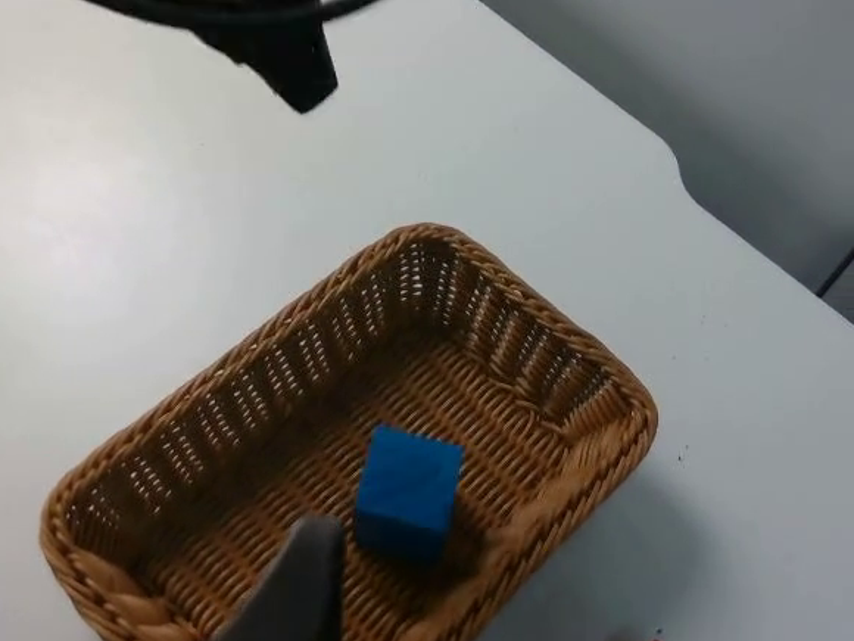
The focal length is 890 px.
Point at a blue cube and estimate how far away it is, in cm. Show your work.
Pixel: (408, 489)
Edges: (392, 555), (422, 435)
Apparent span = √((422 − 392)² + (555 − 435)²) = 124 px
True span ≈ 7.0 cm
Distance from the camera = focal length × true span / apparent span = 890 × 7.0 / 124 = 50.2 cm
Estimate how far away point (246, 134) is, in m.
0.668
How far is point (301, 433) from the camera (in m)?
0.533
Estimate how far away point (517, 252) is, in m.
0.627
